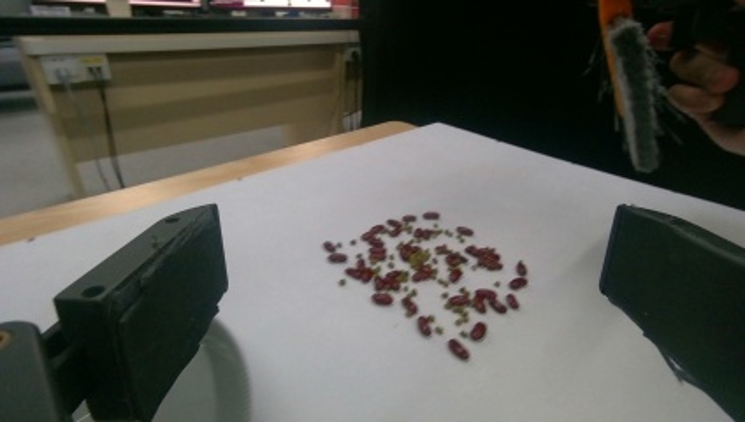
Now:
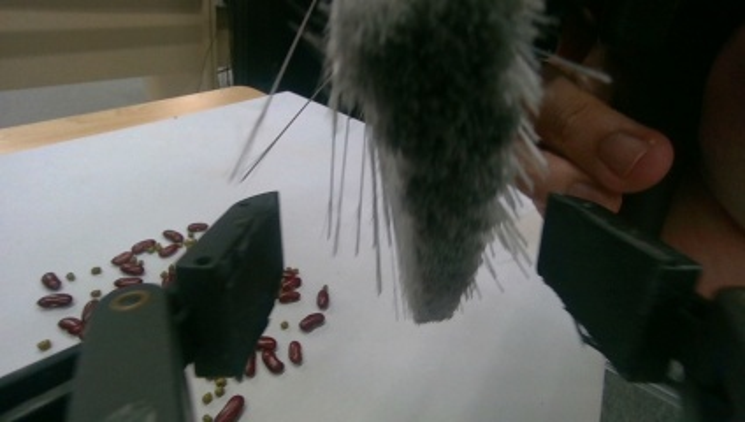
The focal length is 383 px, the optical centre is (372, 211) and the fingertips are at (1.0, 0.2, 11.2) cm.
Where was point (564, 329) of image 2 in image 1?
out of view
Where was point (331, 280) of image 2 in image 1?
[523, 256]
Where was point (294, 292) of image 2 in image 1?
[497, 263]
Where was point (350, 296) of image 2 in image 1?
[541, 268]
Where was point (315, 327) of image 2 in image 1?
[521, 288]
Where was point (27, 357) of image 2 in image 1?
[334, 289]
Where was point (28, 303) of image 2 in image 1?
[320, 259]
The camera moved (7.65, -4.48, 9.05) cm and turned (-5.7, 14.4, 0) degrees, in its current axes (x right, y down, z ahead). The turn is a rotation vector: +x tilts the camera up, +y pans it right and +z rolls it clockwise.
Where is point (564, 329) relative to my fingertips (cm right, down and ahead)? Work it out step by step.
In image 1: out of view, so can't triangulate
Depth ≈ 28.2 cm
Right of the camera ≈ 14.3 cm
Down from the camera ≈ 8.8 cm
Offset = (right, down, depth) - fingertips = (14.3, 8.8, 28.2) - (1.0, 0.2, 11.2) = (13.3, 8.6, 17.0) cm
Is that point where the fingertips would close? no
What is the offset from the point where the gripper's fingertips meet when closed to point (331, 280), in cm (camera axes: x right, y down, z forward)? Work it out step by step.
In image 1: (523, 256)
Lens distortion: small
Without the rotation = (523, 256) rotated by (5.7, -14.4, 0) degrees = (419, 216)
Shift in x = 419 - 331 = 88 px
Pixels from centre = 419 - 372 = 47 px
Depth = (focal length · move right - pixels from centre · move ahead) / shift = (383 · 7.65 - 47 · 9.05) / 88 = (2929.95 - 425.35) / 88 = 2504.6 / 88 = 28.5 cm
Right of the camera = (x - centre x) · depth / focal length = (331 - 372) · 28.5 / 383 = -3.1 cm
Down from the camera = (y - centre y) · depth / focal length = (280 - 211) · 28.5 / 383 = 5.1 cm
Offset = (right, down, depth) - fingertips = (-3.1, 5.1, 28.5) - (1.0, 0.2, 11.2) = (-4.1, 4.9, 17.3) cm
Is that point where the fingertips would close? no
